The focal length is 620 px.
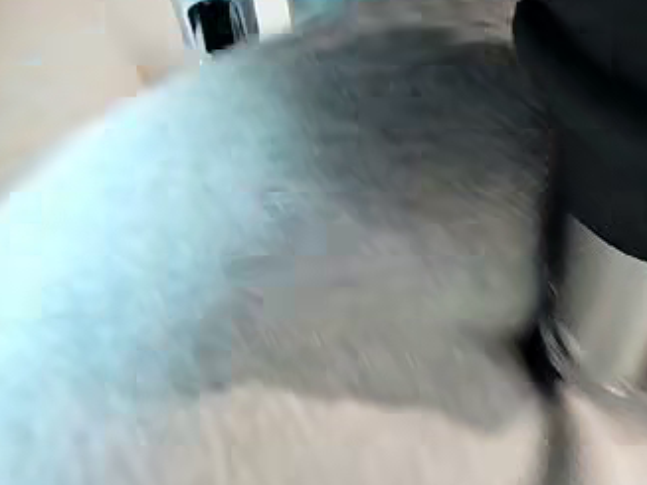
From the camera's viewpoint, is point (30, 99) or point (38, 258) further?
point (30, 99)

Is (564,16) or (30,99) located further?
(30,99)

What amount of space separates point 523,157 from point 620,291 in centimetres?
2.0

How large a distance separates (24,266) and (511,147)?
0.235 feet

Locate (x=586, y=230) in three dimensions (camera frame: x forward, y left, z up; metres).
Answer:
(0.071, -0.031, 0.001)

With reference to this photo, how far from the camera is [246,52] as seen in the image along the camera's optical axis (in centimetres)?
9.5

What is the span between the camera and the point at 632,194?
6.0 centimetres

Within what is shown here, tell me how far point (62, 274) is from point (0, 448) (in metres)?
0.024

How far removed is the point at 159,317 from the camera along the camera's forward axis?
0.297ft

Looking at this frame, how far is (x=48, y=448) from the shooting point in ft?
0.287

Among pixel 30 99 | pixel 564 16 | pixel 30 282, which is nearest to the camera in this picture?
pixel 564 16

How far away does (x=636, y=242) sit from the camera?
0.067m

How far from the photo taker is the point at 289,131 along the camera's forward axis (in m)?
0.086

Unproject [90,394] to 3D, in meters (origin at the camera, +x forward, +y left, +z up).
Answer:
(0.090, 0.032, -0.021)

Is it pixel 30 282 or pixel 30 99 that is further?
pixel 30 99

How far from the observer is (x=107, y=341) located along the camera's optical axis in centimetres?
9.1

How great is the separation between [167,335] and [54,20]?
49.4 cm

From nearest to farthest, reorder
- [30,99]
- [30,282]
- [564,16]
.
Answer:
1. [564,16]
2. [30,282]
3. [30,99]

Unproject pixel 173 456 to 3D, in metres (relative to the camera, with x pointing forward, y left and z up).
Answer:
(0.085, 0.019, -0.028)

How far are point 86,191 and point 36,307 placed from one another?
1.8 centimetres

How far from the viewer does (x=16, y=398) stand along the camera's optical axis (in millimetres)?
90

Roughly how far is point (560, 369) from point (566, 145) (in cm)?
3.6

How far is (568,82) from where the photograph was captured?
58 mm
